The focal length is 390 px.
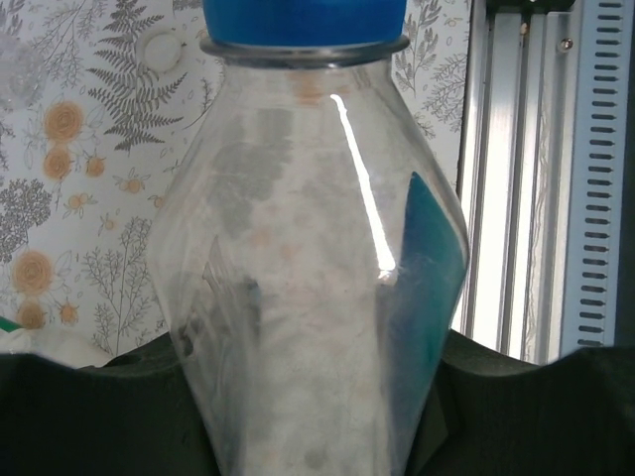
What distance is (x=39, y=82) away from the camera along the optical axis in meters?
0.38

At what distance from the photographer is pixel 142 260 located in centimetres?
35.4

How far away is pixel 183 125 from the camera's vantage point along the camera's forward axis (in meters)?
0.36

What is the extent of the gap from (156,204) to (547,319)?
0.35 meters

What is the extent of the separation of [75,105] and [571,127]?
1.481 ft

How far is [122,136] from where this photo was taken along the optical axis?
36.5 centimetres

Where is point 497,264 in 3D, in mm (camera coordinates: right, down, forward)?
(154, 21, 323)

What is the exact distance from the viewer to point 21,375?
0.04 meters

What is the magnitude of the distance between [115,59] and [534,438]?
438mm

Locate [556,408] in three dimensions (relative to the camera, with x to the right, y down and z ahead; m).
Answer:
(0.025, 0.017, 0.039)

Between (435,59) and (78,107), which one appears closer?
(435,59)

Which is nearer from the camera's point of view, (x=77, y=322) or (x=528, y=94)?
(x=528, y=94)

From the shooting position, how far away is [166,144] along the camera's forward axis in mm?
360

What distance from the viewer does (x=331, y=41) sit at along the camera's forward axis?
5.6 cm

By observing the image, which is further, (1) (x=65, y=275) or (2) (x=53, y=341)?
(1) (x=65, y=275)

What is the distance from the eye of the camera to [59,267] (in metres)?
0.36

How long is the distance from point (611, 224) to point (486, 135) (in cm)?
12.5
